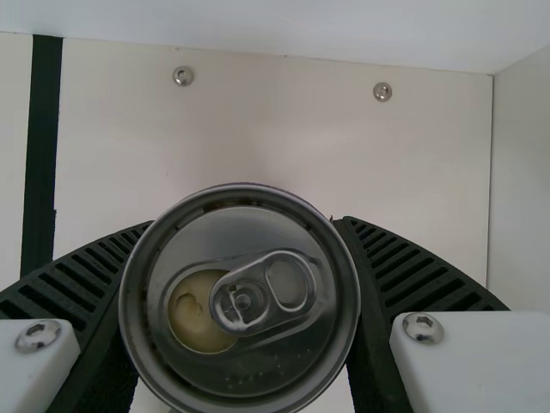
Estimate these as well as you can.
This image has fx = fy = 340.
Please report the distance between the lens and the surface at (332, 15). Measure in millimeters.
Maybe 184 millimeters.
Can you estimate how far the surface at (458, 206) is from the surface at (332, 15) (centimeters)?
The distance is about 15.4 centimeters.
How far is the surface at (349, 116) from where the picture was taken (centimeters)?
The depth is 23.2 centimeters.
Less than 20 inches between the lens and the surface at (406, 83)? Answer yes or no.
Yes.
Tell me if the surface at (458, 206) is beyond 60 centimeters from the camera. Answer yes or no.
No.
